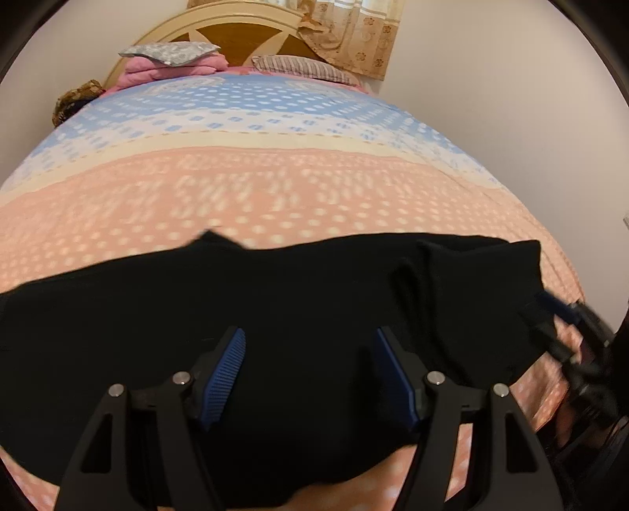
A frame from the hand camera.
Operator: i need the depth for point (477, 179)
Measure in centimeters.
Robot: around 47.8 cm
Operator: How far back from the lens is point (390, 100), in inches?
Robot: around 63.3 in
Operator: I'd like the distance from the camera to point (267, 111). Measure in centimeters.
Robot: around 42.9 cm
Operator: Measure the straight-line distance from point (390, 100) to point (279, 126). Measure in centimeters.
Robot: around 188.6 cm
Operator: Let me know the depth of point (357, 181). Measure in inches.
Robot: around 10.6 in
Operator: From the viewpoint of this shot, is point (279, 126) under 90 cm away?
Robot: yes
